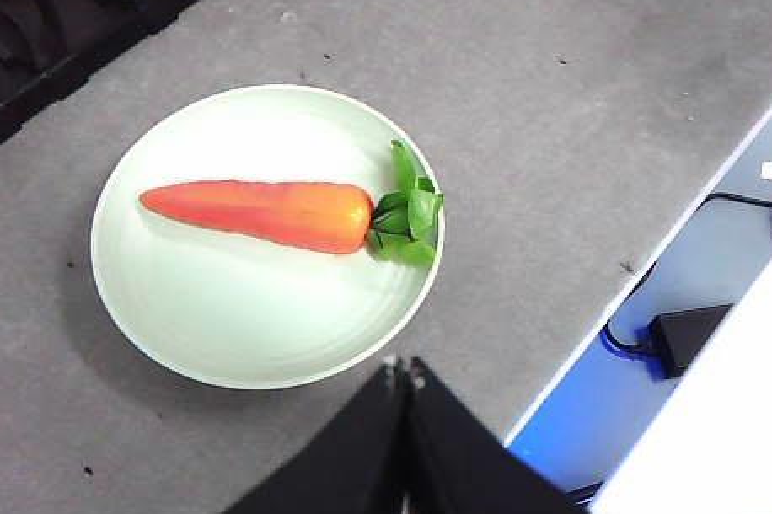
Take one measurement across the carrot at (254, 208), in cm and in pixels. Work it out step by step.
True span: about 13.9 cm
Endpoints: (140, 196), (370, 222)
Apparent span = sqrt((370 - 140)^2 + (222 - 196)^2) = 231 px
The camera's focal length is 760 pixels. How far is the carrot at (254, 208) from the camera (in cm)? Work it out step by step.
Distance from the camera = focal length * true span / apparent span = 760 * 13.9 / 231 = 45.7 cm
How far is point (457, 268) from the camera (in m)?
0.463
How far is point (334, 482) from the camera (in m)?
0.088
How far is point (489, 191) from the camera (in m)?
0.490
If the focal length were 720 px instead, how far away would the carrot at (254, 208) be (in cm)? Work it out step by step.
Distance from the camera = focal length * true span / apparent span = 720 * 13.9 / 231 = 43.3 cm
